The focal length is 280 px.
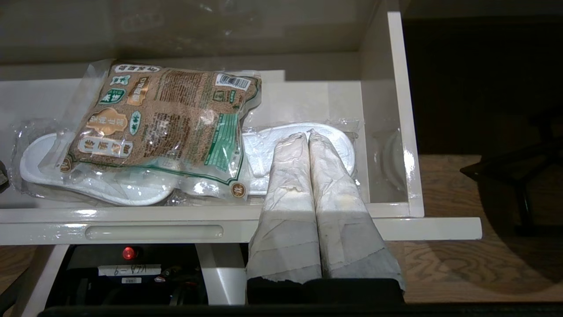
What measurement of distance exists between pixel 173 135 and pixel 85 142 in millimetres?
125

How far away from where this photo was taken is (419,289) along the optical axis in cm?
76.8

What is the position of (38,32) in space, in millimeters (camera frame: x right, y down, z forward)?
(-369, -196, 412)

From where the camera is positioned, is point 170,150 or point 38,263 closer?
point 170,150

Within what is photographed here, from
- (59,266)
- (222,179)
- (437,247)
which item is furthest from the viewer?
(437,247)

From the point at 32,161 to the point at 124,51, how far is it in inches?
8.89

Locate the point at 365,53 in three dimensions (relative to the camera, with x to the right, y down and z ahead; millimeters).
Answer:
(125, -170, 436)

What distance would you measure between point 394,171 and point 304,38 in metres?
0.25

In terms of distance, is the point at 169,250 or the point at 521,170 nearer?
the point at 169,250

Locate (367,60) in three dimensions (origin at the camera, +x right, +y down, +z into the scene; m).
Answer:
(0.125, -0.153, 0.420)

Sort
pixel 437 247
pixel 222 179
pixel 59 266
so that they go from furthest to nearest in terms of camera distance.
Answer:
pixel 437 247
pixel 59 266
pixel 222 179

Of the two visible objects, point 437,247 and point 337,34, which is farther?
point 437,247

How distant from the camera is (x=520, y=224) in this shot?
0.80m

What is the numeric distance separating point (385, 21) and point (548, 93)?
0.86 m

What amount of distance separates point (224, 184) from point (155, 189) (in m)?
0.10

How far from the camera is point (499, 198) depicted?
0.81m

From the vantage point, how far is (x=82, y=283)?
1.843 feet

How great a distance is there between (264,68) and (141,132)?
8.76 inches

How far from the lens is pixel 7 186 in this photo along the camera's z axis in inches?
17.72

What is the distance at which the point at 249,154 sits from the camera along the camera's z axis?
1.354 ft

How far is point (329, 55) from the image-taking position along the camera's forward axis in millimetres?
481

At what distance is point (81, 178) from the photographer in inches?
15.96

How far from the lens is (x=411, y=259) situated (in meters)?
0.78
